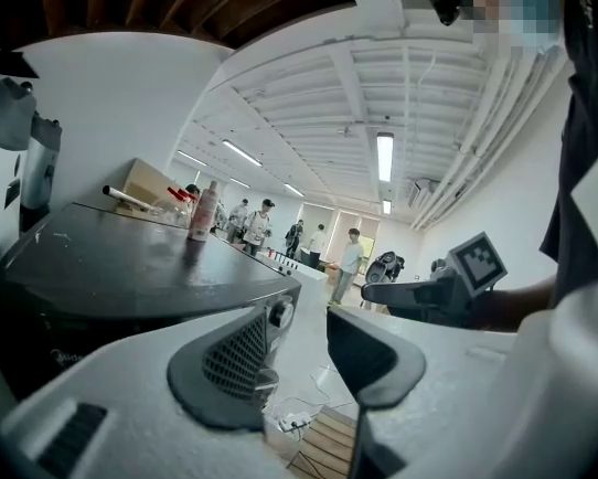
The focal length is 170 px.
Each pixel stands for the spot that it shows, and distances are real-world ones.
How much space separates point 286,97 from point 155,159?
1821 millimetres

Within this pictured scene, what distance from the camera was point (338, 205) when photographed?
460.4cm

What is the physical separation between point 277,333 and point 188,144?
19.294 ft

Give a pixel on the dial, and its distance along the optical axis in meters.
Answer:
[277,312], 0.366 meters

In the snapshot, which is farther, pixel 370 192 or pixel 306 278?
pixel 370 192

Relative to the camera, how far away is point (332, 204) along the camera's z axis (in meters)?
4.624

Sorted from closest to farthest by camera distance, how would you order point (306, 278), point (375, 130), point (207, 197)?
1. point (207, 197)
2. point (375, 130)
3. point (306, 278)

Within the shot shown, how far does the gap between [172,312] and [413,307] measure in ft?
0.958

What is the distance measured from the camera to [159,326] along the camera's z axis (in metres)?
0.150

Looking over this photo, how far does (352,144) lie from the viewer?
2.492m

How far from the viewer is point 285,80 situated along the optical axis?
1.512 m

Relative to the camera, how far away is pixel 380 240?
4302 millimetres

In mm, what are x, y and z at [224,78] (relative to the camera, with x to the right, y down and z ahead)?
(-879, -1854, 1359)

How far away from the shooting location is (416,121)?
1464 mm

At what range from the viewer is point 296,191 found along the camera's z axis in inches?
178.34

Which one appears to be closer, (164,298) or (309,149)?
(164,298)

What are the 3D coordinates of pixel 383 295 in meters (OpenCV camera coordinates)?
(0.109, 0.074, 0.200)

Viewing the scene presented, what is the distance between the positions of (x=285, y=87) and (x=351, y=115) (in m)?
0.944
